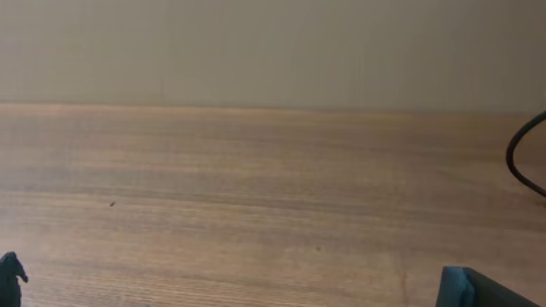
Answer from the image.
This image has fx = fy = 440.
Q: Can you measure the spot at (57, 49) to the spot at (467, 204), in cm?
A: 57.0 centimetres
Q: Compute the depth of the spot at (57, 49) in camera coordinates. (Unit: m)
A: 0.617 metres
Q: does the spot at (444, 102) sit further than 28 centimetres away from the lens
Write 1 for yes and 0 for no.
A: 1
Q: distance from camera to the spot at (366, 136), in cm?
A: 55.5 centimetres
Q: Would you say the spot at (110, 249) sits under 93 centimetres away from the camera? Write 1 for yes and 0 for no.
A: 1
